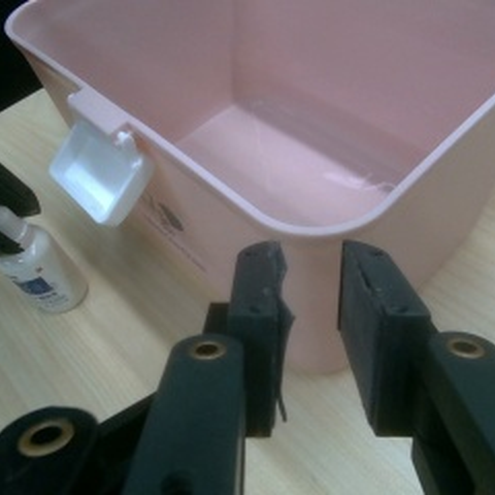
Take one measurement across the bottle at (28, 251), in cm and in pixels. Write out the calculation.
Physical span ≈ 3.1 cm
Opposite edges: (3, 273), (50, 233)
Span in the image = sqrt((50 - 3)^2 + (273 - 233)^2) = 62 px
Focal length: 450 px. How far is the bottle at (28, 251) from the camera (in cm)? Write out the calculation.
Depth = focal length * physical span / span in the image = 450 * 3.1 / 62 = 22.5 cm
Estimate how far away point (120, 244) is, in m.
0.294
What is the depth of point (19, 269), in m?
0.231
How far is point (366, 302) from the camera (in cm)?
8.1
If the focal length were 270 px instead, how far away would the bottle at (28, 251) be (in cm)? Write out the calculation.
Depth = focal length * physical span / span in the image = 270 * 3.1 / 62 = 13.5 cm
